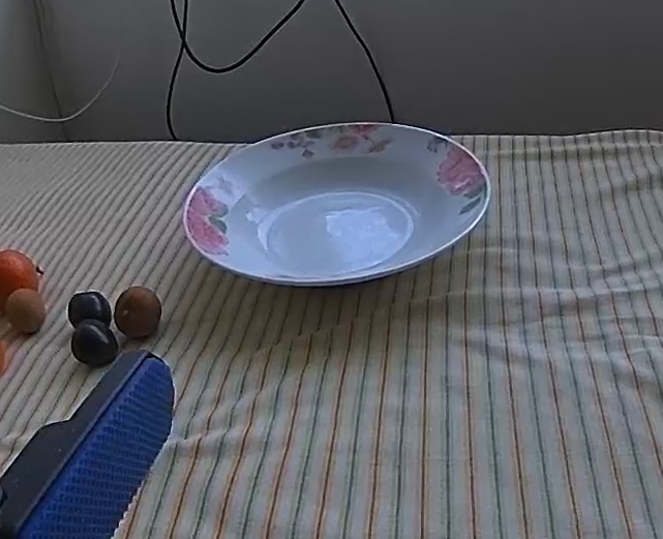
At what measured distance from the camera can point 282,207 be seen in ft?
1.33

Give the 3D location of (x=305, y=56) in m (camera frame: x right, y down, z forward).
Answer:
(-0.031, -0.223, 0.646)

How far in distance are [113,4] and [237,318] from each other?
1.604 feet

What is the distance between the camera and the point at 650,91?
1.937ft

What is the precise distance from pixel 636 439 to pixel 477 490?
2.68 inches

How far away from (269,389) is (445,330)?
0.293 ft

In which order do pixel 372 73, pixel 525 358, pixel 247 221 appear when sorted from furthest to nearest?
pixel 372 73
pixel 247 221
pixel 525 358

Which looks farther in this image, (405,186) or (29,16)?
(29,16)

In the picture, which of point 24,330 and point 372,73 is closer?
point 24,330

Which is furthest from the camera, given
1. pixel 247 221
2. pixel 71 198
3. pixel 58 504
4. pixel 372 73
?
pixel 372 73

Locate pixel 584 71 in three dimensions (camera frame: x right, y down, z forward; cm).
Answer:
(25.9, -20.1, 59.5)

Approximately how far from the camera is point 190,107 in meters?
0.71

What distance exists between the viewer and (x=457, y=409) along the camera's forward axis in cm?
26.3

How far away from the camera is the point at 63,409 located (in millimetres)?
286

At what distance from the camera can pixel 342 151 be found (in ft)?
1.41

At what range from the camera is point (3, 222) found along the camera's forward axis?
0.45 m

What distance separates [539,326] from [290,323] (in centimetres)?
12.5

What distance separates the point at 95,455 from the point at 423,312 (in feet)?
0.81

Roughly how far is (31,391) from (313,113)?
0.47 m

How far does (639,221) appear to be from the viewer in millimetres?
355

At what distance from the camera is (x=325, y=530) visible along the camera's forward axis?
22.4cm

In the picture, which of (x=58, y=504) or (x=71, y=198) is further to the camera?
(x=71, y=198)

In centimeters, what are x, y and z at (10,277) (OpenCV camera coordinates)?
(-19.5, 1.1, 35.1)
